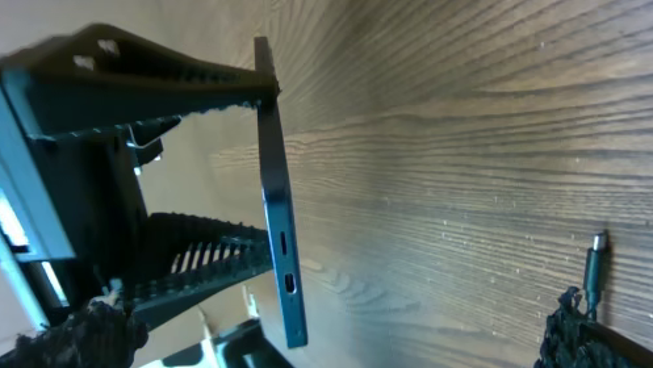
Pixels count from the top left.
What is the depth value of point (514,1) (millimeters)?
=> The z-distance from the camera to point (514,1) is 201 mm.
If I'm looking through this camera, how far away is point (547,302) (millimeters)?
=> The z-distance from the camera to point (547,302) is 240 mm.
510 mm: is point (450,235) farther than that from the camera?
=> No.
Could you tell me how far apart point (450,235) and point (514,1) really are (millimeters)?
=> Measured point to point, point (450,235) and point (514,1) are 158 mm apart.
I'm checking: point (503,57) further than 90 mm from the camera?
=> Yes.
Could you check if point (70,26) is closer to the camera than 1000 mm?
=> Yes.
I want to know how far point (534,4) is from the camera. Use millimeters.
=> The camera sees point (534,4) at a depth of 192 mm.
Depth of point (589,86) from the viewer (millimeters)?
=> Point (589,86) is at a depth of 182 mm.
